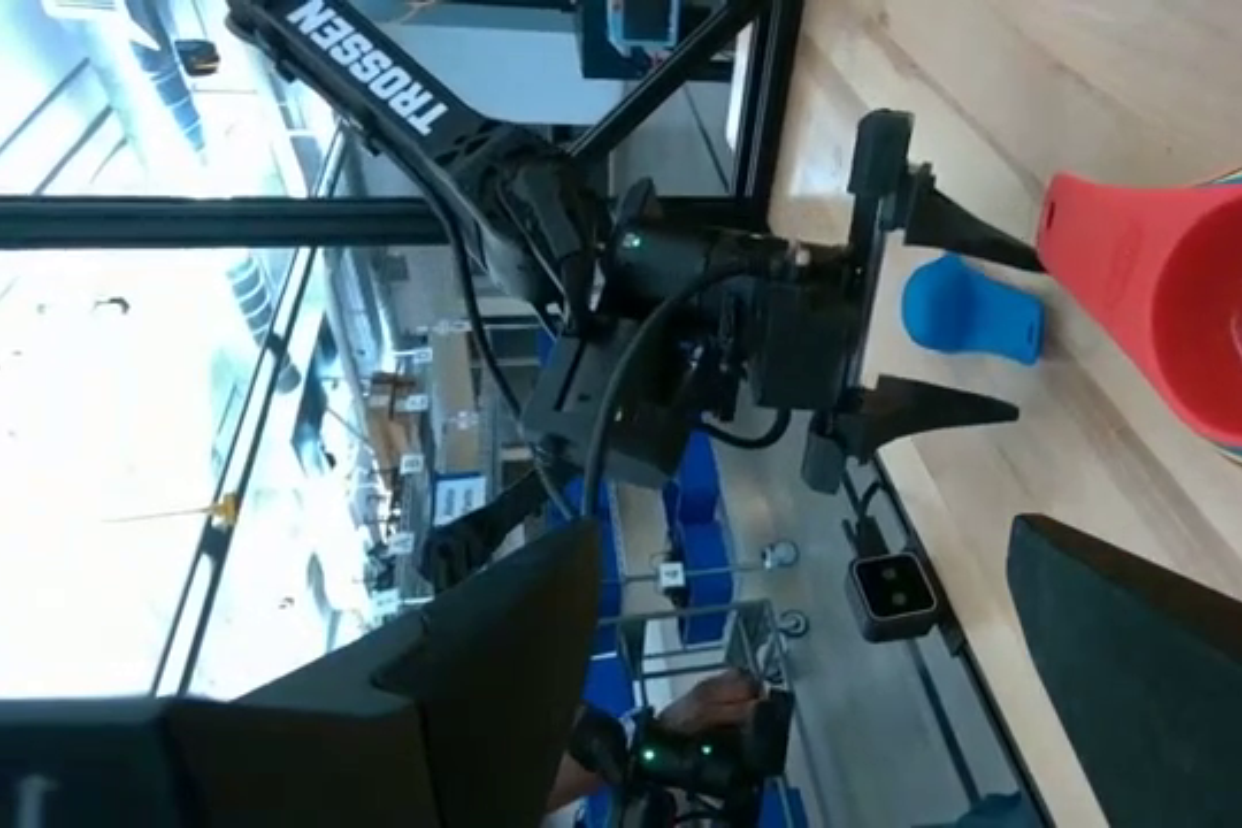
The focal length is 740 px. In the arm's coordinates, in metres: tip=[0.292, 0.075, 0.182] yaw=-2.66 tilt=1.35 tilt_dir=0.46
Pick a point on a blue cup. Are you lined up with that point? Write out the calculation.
Blue cup: at (969, 313)
Where the gripper would land if lowered vertically: right of the image
Offset right in the image ≈ -0.263 m
Offset up in the image ≈ -0.023 m
Image right, in the arm's axes = (cos(yaw), sin(yaw)) = (cos(-2.66), sin(-2.66)) = (-0.886, -0.463)
Image up, in the arm's axes = (-sin(yaw), cos(yaw)) = (0.463, -0.886)
Move = offset right * image right + offset up * image up = -0.263 * (-0.886, -0.463) + (-0.023) * (0.463, -0.886) = (0.222, 0.142) m
Goal = tip + move = (0.292, 0.075) + (0.222, 0.142) = (0.514, 0.217) m
Distance to move = sqrt(0.222^2 + 0.142^2) = 0.264 m
Lined up (within 0.02 m)? 0.264 >= 0.02, so no
